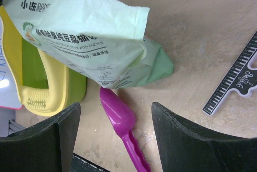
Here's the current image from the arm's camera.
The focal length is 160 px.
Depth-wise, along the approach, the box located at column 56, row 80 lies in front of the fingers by 16.1 cm.
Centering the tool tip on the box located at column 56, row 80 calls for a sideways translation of 14.3 cm to the left.
